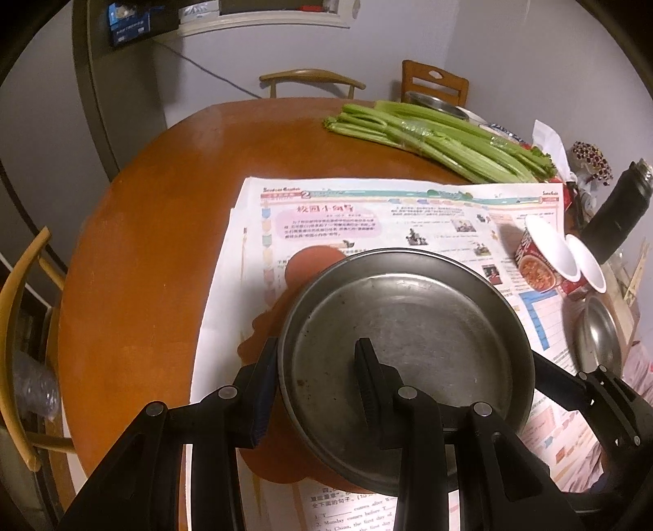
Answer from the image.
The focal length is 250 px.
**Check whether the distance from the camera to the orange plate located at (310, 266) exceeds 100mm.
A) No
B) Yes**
B

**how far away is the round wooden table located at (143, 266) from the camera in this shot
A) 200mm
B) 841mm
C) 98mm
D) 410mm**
A

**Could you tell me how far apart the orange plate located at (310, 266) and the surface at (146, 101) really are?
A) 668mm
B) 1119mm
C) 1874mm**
B

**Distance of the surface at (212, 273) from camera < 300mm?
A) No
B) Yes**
B

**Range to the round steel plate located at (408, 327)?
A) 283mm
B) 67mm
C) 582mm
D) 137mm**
D

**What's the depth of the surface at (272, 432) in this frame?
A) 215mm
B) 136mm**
B

